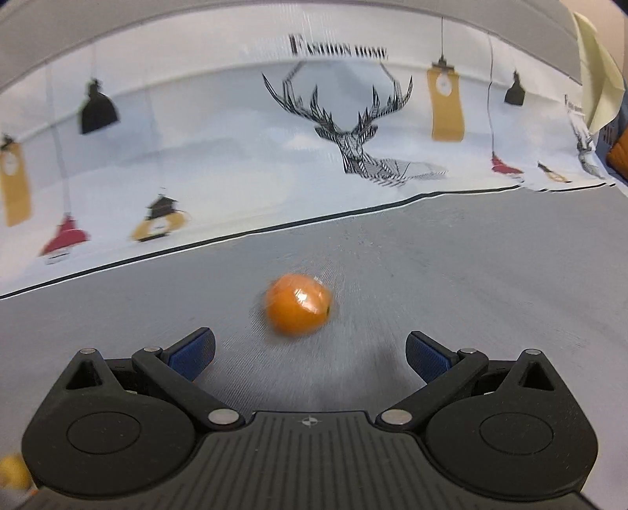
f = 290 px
The small orange fruit seen at (298, 310) sits 0.164 m from the camera.
The picture puts pixel (492, 431) at a depth of 0.046 m.
Measured point to point, pixel (492, 431) and pixel (218, 92) are 0.349 m apart.
Straight-line distance, the small orange fruit seen at (298, 310) to pixel (130, 168): 0.268 m.
Pixel (218, 92) lies at roughly 0.273 m from the camera.
In this image, pixel (402, 155) is behind pixel (313, 49) by roughly 0.064 m.
The camera is separated from pixel (484, 190) by 0.310 m.
